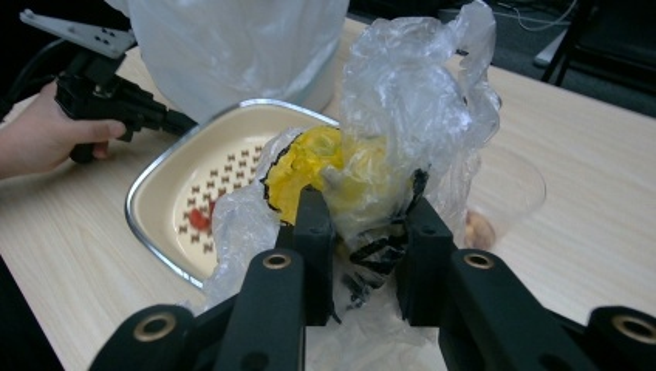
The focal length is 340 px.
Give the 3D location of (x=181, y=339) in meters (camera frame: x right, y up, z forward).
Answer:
(-0.024, -0.025, 0.054)

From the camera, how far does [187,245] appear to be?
23.3 centimetres

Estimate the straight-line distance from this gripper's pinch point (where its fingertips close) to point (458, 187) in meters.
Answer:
0.04

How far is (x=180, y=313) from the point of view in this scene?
6.0cm

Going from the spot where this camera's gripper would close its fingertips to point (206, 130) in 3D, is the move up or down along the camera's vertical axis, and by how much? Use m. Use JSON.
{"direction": "up", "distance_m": 0.047}

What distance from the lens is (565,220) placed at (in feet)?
1.08

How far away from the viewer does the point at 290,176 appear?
107 millimetres

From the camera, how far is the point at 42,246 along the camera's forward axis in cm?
34.4

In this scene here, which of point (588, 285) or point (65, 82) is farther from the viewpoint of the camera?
point (65, 82)

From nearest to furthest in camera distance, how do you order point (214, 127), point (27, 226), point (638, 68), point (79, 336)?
point (214, 127), point (79, 336), point (27, 226), point (638, 68)

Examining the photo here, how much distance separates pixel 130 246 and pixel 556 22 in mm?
2221

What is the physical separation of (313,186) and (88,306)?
1.023 feet

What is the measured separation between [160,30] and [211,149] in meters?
0.11

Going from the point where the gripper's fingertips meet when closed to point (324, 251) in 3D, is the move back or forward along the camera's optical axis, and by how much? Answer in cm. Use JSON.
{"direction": "back", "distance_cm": 3.8}

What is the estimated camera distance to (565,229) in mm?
323

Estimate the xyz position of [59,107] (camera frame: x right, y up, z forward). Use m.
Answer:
(-0.273, 0.079, 0.340)

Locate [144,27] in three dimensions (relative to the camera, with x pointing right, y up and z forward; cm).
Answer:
(-15.1, 13.0, 27.5)

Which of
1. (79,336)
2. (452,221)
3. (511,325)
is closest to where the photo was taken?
(511,325)

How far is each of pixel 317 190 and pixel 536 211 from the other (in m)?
0.32

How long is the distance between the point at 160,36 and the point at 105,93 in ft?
0.39

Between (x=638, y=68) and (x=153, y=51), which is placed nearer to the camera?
(x=153, y=51)

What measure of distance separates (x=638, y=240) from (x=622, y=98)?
4.736 feet

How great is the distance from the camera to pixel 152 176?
0.23 meters

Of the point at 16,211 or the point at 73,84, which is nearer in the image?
the point at 73,84

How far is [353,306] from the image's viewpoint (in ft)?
0.30

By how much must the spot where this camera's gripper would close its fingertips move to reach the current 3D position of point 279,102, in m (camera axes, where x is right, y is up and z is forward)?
(-0.046, 0.070, 0.147)

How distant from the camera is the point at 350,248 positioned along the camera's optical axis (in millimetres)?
87
